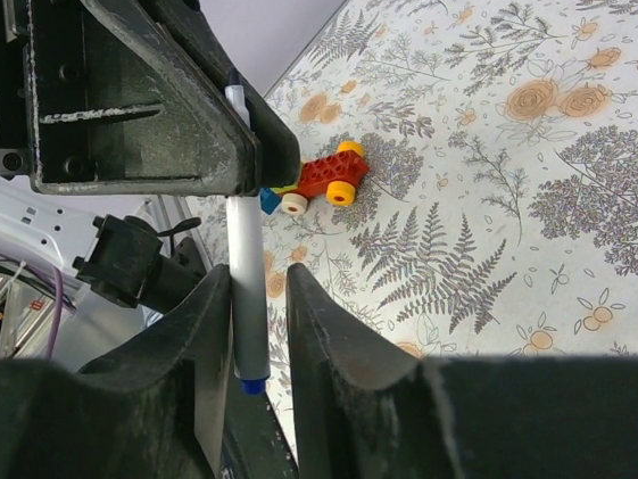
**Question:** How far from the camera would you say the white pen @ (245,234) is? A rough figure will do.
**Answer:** 13cm

